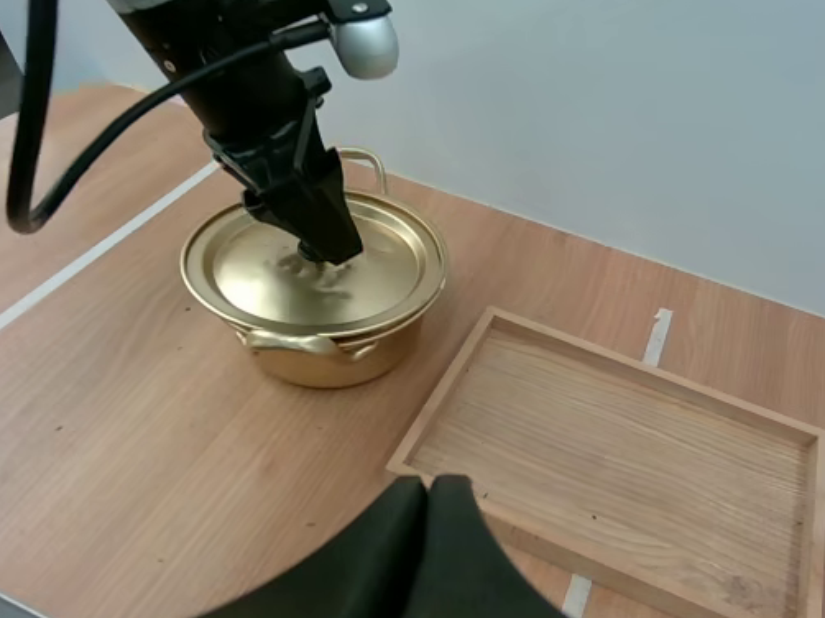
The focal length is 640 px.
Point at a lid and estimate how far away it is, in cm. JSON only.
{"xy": [245, 272], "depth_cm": 41.6}
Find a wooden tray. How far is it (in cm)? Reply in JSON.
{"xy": [669, 490], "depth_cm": 41.1}
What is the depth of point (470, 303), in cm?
52.1
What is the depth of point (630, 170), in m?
0.533
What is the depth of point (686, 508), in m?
0.402
